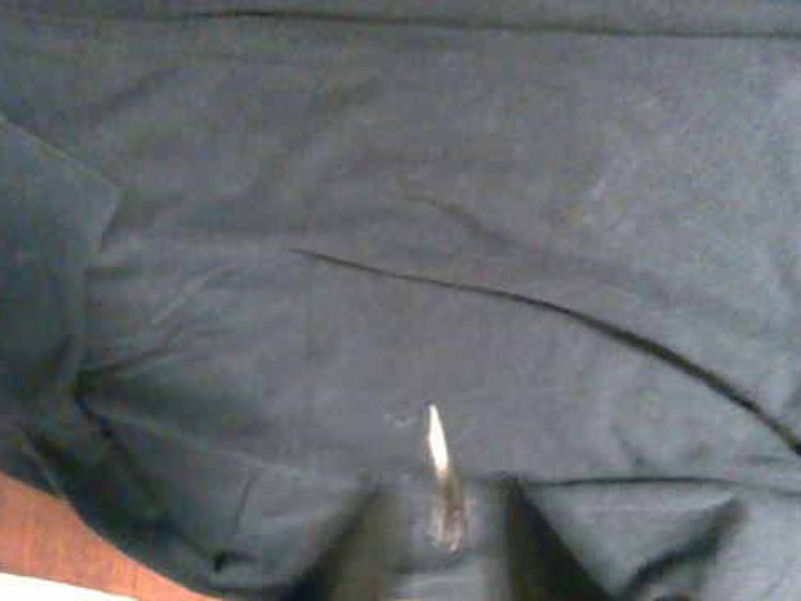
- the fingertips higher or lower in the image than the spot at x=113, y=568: higher
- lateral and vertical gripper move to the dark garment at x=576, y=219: 5.1 centimetres to the right; 1.1 centimetres up
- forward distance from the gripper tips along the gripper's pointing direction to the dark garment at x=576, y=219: 13.4 centimetres
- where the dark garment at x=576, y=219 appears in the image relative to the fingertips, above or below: above
